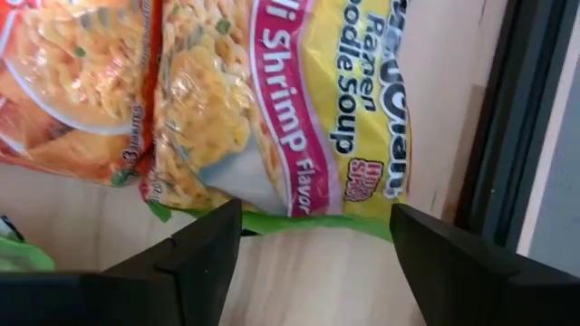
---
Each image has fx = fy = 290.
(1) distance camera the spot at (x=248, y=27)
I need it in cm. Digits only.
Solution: 9.8
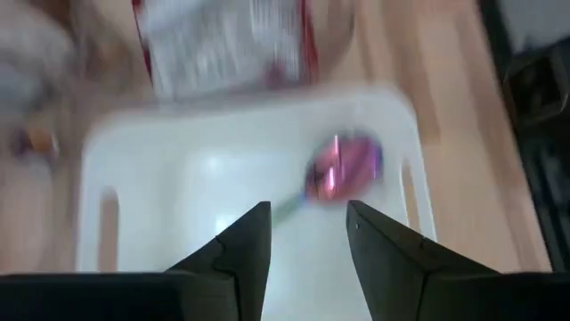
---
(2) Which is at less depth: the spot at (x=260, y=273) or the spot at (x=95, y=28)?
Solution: spot at (x=260, y=273)
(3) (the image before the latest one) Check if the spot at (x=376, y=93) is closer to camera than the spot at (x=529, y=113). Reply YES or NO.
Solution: YES
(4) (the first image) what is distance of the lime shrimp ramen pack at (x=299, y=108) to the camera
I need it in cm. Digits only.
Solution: 10.2
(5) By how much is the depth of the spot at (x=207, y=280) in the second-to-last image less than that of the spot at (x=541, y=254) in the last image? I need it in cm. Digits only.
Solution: 14.2
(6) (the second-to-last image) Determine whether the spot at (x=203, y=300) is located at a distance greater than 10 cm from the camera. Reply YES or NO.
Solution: NO
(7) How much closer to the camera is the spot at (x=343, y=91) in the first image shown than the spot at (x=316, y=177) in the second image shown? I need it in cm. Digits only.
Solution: 12.0
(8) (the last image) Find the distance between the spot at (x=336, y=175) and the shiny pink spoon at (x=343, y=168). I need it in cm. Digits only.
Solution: 0.7
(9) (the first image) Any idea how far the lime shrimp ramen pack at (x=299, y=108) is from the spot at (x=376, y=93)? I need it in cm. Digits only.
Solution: 2.8
